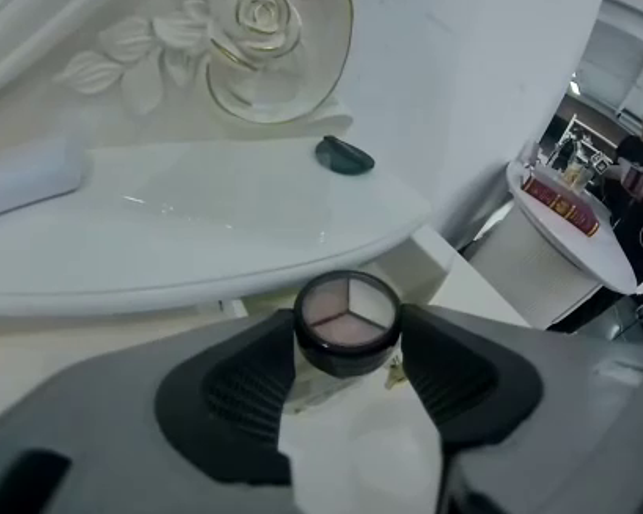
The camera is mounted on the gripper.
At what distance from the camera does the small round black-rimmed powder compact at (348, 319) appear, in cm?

9.5

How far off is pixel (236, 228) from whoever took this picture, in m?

0.123

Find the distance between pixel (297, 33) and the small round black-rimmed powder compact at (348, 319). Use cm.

17.8

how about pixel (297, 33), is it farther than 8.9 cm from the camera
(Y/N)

Y

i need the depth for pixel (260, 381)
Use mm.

78

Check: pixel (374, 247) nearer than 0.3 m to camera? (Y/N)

Y

